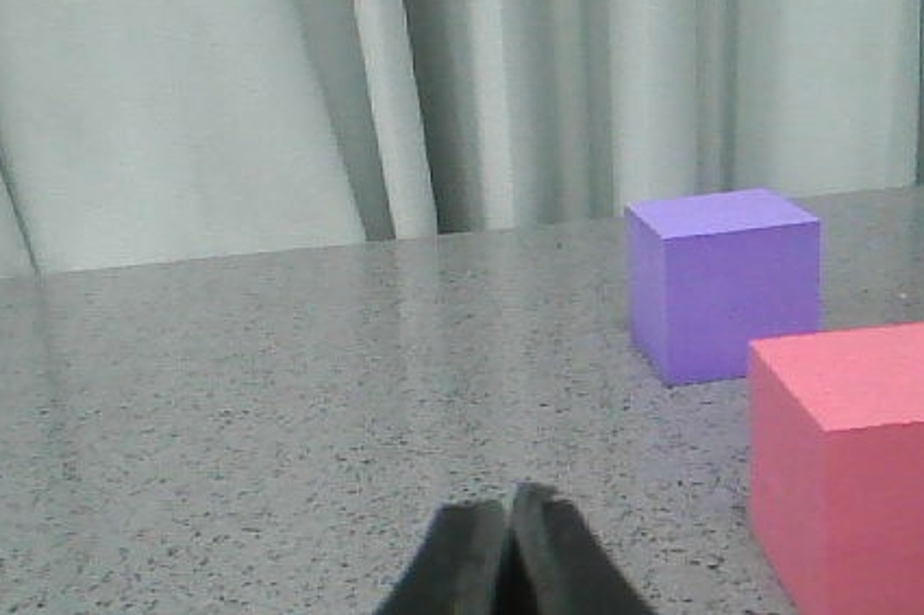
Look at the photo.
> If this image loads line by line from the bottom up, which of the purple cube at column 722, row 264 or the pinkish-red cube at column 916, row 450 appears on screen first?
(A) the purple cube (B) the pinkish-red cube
(B) the pinkish-red cube
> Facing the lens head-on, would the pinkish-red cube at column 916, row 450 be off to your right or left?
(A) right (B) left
(B) left
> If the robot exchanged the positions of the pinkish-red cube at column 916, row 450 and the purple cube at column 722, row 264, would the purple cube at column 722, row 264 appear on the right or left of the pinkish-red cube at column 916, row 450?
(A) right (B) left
(A) right
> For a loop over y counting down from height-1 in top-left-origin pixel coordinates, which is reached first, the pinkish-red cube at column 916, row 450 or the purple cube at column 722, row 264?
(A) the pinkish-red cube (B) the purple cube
(A) the pinkish-red cube
